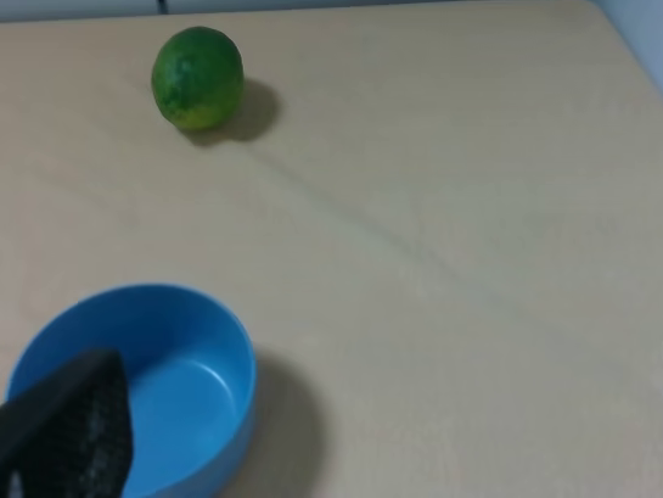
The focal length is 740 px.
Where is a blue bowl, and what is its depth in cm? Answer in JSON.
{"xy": [184, 297], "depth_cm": 38.8}
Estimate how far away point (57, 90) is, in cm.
56.5
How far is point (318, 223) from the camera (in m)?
0.500
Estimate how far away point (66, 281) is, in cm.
44.9
